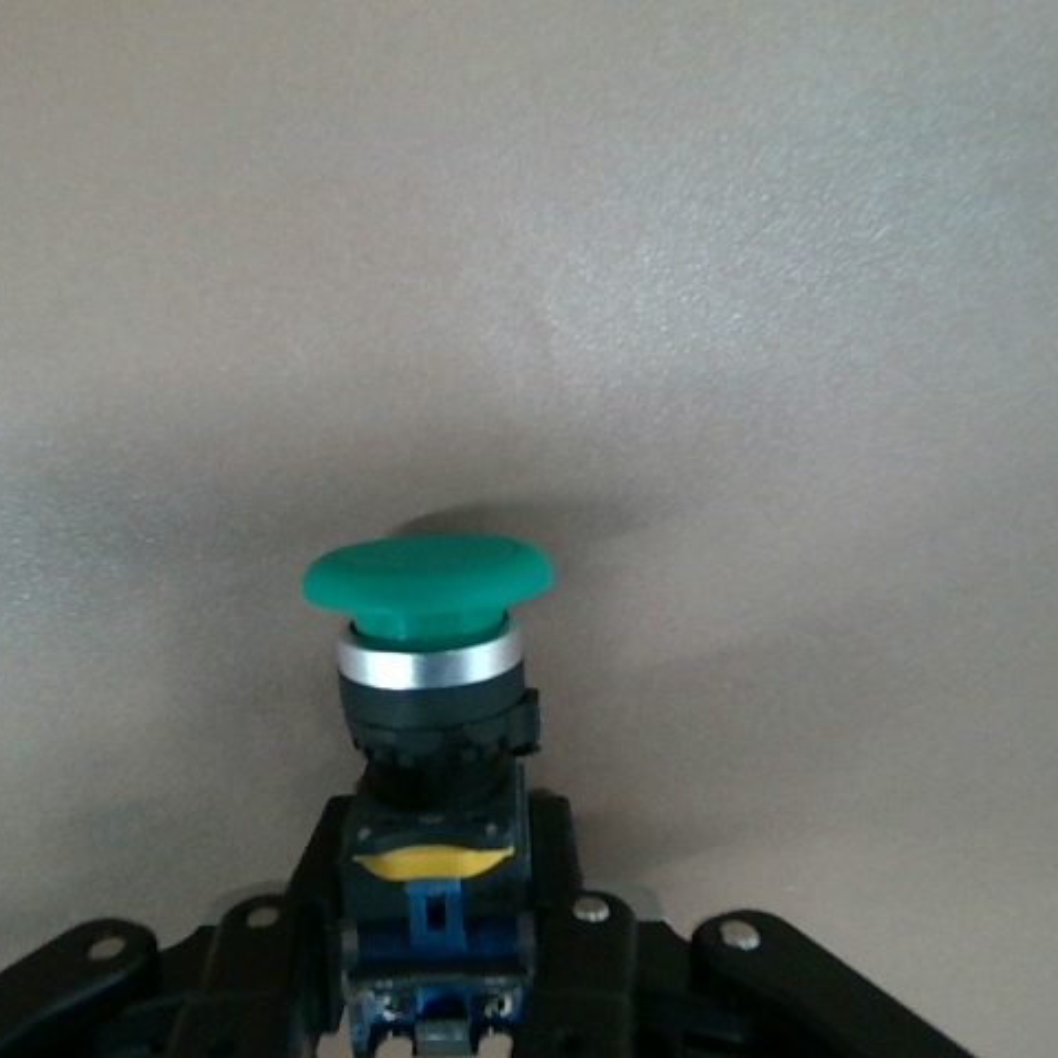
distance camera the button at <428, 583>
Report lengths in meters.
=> 0.125 meters
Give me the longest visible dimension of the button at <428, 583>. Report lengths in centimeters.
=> 3.6 centimeters
